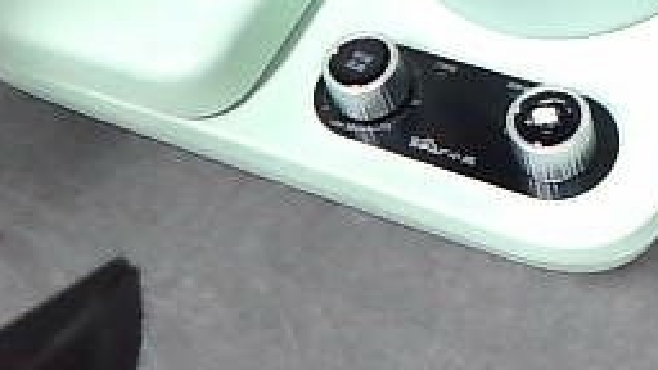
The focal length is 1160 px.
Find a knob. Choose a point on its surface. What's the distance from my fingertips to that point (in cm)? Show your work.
Where the fingertips would meet: at (474, 294), depth: about 12.3 cm
Knob: at (551, 122), depth: about 44.6 cm
Forward = object depth - fingertip depth = 44.6 - 12.3 = 32.3 cm
Right of the fingertips: about 3.2 cm
Down from the fingertips: about 1.1 cm
Straight-line distance = sqrt(forward^2 + right^2 + down^2) = sqrt(32.3^2 + 3.2^2 + 1.1^2) = 32.5 cm
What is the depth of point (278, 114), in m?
0.495
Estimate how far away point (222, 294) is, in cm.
50.6
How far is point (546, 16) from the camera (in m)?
0.482
